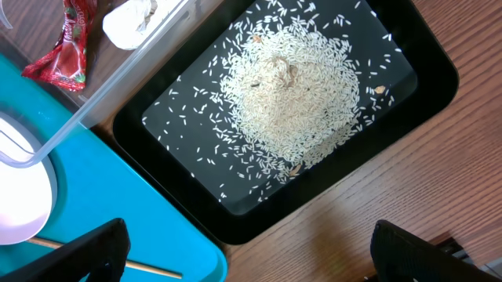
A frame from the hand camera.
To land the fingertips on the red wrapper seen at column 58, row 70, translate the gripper 19.5 centimetres to the left, 3.0 centimetres up and 18.9 centimetres forward.
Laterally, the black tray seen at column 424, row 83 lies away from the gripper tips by 16.8 centimetres to the right.
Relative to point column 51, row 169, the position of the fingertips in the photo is lower.
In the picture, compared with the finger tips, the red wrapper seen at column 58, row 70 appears higher.
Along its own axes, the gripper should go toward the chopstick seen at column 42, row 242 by 27.8 centimetres to the left and 19.5 centimetres down.
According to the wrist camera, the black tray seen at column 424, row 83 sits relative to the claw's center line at 2.0 centimetres up.
